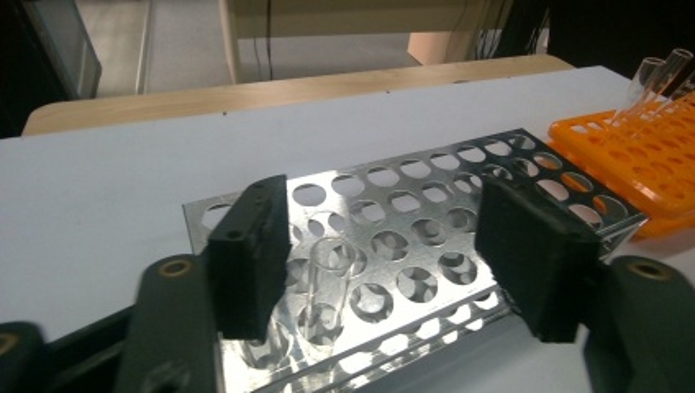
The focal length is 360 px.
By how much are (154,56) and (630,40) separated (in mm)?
2235

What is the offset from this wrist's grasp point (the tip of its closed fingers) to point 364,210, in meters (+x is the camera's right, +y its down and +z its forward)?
(-0.001, 0.005, 0.078)

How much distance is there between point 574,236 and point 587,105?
502mm

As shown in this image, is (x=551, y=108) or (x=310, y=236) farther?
(x=551, y=108)

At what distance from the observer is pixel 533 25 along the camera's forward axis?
4.531 feet

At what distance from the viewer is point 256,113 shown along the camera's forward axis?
1.271 ft

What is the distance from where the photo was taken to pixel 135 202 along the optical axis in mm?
279

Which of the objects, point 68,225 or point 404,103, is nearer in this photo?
point 68,225

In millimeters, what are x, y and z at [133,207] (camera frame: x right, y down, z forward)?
(-166, 8, 275)

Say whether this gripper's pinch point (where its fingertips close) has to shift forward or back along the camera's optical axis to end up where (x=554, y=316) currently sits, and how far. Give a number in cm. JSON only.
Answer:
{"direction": "back", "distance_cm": 3.5}

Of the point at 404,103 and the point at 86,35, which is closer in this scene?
the point at 404,103

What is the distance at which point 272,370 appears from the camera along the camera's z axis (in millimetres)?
129

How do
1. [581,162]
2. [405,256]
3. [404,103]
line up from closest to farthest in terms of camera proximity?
[405,256] < [581,162] < [404,103]

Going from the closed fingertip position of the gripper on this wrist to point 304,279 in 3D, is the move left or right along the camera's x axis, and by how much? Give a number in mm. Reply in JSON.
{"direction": "left", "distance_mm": 29}

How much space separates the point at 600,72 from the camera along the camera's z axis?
0.562m

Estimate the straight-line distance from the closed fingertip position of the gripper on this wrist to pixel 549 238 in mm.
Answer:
50

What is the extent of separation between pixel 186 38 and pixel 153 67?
45.3cm

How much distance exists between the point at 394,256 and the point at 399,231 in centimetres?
1.6

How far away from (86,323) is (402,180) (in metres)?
0.203

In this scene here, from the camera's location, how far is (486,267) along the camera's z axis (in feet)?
0.558

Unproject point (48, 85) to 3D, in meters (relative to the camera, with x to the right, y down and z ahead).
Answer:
(-0.954, -0.354, 1.126)

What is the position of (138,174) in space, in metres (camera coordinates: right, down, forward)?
(-0.179, -0.019, 0.303)

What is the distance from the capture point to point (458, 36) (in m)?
1.742

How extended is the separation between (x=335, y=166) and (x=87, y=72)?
66.53 inches

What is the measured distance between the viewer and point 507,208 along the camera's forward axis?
3.58 inches

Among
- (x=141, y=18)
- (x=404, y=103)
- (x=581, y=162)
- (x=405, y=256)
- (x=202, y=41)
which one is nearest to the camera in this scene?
(x=405, y=256)

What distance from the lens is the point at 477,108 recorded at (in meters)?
0.437
